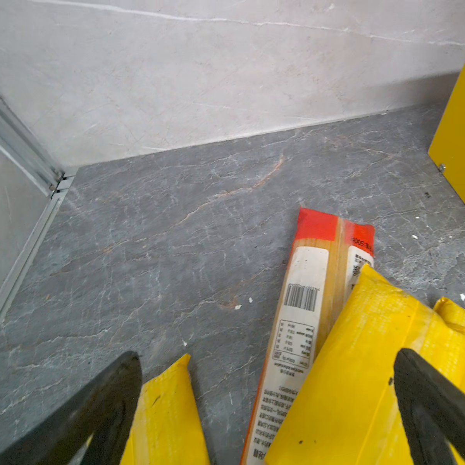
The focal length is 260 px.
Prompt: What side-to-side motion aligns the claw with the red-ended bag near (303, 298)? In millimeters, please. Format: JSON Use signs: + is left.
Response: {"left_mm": -33}

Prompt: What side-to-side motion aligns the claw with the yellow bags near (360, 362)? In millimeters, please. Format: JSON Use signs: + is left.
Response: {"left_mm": -65}

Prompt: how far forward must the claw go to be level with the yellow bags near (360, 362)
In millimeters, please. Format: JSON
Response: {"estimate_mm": 57}

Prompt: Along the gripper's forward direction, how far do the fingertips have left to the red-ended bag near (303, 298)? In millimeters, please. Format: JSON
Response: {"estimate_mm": 116}

